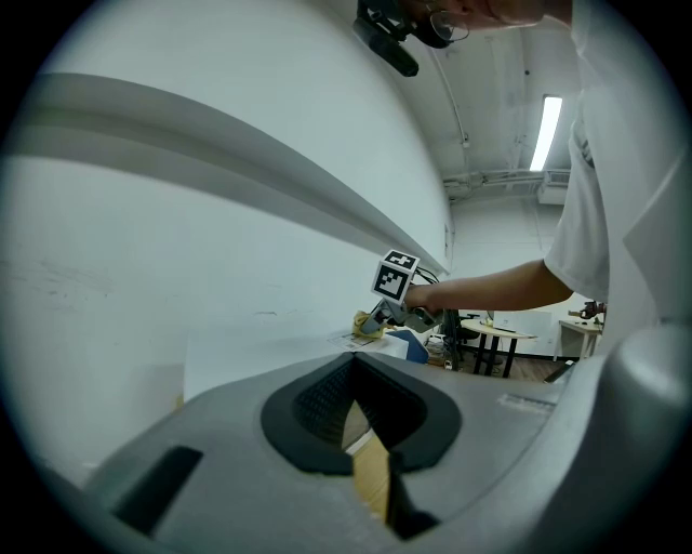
> Let me know whether the point at (238, 327) is farther from the camera than 0.82 meters.
Nope
> Is the point at (442, 250) nearer than 1 meter to the camera or not?
Nope
> If I'm looking through this camera, how far away is the point at (315, 316)? Answer in m.
0.68 meters
> From the camera, how far is the point at (479, 248)? Answer in m.
2.76 meters
